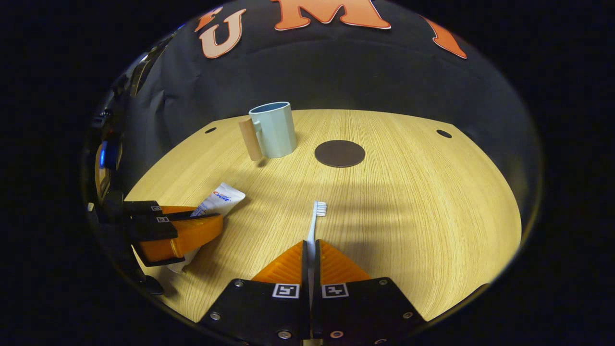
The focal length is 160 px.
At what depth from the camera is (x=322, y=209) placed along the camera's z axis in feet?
0.595

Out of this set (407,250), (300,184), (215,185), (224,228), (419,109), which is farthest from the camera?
(419,109)

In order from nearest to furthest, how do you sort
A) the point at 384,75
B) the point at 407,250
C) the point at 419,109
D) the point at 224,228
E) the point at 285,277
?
the point at 285,277, the point at 407,250, the point at 224,228, the point at 384,75, the point at 419,109

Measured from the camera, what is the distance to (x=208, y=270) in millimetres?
122

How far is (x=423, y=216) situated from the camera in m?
0.148

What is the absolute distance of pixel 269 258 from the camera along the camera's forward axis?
13.9 cm

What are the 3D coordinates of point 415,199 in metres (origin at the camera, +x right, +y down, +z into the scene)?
(0.146, 0.034, 0.171)

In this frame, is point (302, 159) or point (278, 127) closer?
point (278, 127)

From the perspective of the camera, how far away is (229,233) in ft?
0.543

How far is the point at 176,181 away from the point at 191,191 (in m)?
0.100

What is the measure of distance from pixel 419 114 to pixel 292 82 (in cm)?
45.5

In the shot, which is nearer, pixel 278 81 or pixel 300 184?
pixel 300 184

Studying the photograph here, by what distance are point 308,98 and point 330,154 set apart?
0.339 metres

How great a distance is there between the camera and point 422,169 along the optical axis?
0.695 feet

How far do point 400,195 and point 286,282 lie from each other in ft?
0.594

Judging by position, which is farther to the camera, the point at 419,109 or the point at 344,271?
the point at 419,109

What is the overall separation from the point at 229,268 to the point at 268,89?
1.946 ft

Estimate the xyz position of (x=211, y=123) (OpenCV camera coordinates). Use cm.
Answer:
(-48.8, -30.7, 61.6)

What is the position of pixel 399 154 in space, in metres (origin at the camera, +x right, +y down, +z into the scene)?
(0.171, -0.049, 0.251)

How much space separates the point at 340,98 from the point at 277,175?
38.5cm

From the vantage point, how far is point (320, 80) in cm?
40.0

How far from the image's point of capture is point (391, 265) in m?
0.113

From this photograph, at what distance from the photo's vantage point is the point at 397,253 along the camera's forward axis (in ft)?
0.403
